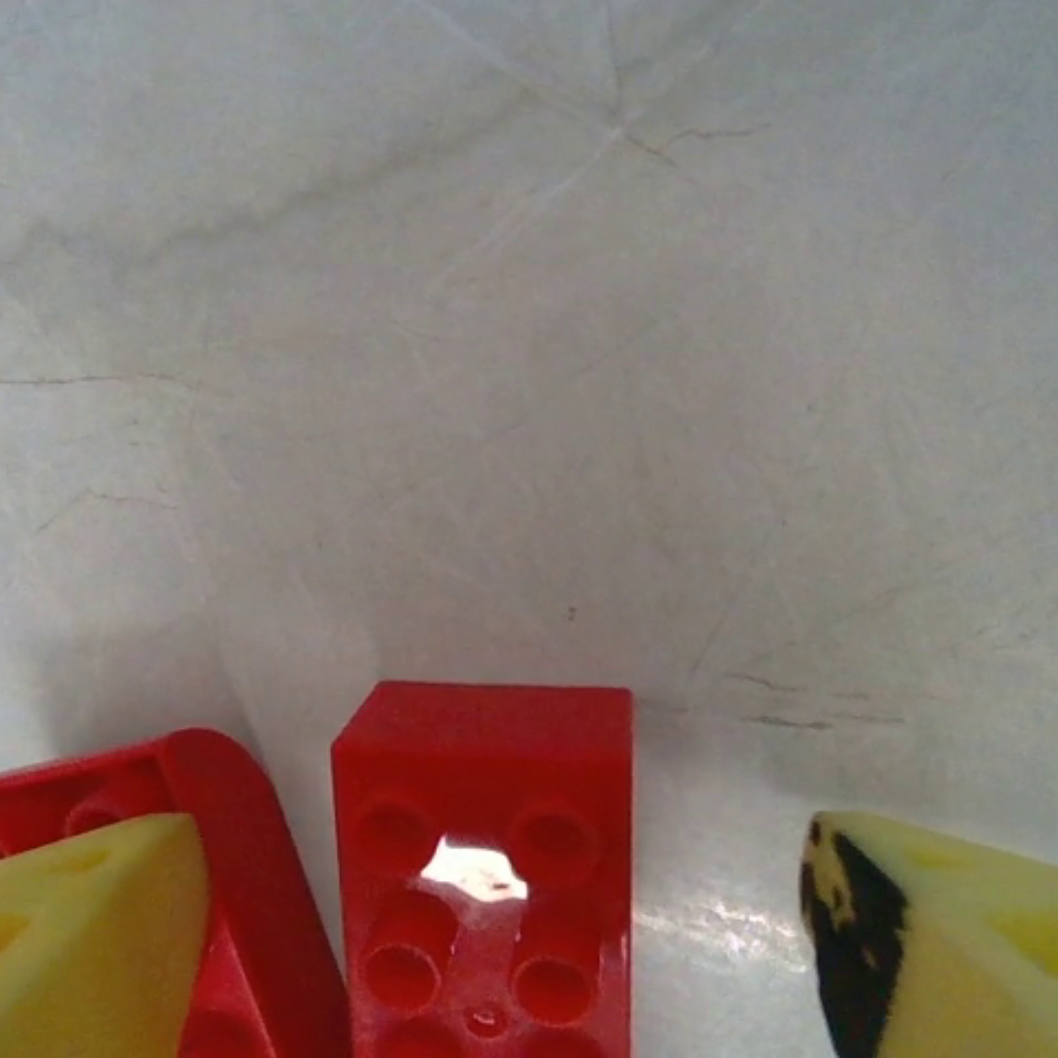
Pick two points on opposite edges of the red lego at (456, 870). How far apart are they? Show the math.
True size ≈ 3.1 cm
Endpoints: (340, 870), (629, 870)
Size in the image = 629 − 340 = 289 px
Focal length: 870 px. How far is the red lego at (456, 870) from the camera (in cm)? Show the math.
Distance from the camera = focal length × true size / size in the image = 870 × 3.1 / 289 = 9.3 cm
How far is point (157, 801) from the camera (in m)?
0.097
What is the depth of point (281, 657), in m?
0.110
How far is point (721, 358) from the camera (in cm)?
9.5
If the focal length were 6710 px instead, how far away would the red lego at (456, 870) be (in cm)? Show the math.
Distance from the camera = focal length × true size / size in the image = 6710 × 3.1 / 289 = 72.0 cm
